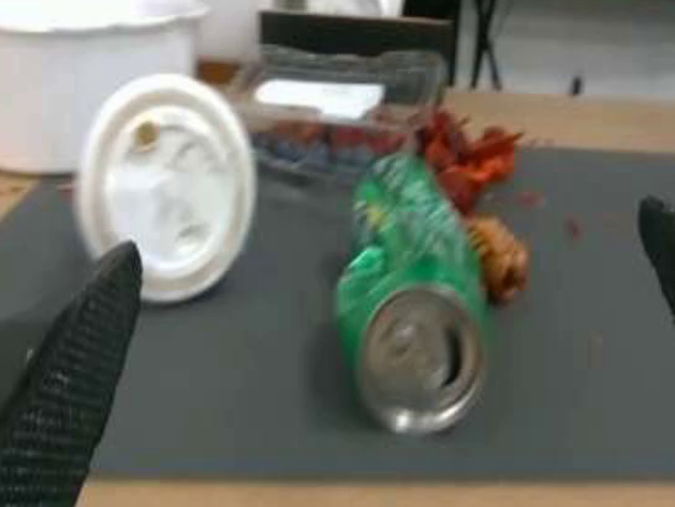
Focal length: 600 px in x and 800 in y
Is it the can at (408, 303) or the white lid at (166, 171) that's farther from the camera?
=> The more distant is the white lid.
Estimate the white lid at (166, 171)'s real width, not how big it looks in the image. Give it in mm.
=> It measures about 90mm.
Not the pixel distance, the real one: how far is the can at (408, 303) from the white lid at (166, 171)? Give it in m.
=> Roughly 0.140m in a straight line.
